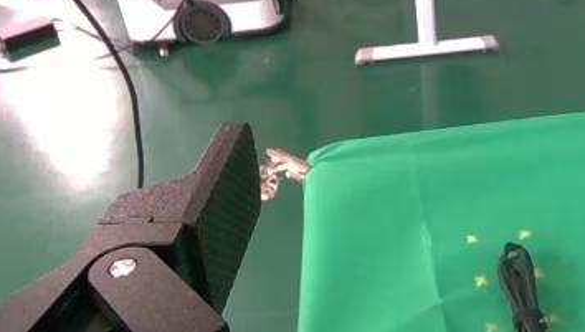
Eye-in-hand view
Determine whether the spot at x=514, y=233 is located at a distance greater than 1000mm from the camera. no
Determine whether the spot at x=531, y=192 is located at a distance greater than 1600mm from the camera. no
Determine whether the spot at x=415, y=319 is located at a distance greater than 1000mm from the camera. no
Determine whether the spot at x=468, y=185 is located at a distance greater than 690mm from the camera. yes
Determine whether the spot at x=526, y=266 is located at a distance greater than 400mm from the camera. yes
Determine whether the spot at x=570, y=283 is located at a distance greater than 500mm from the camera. yes
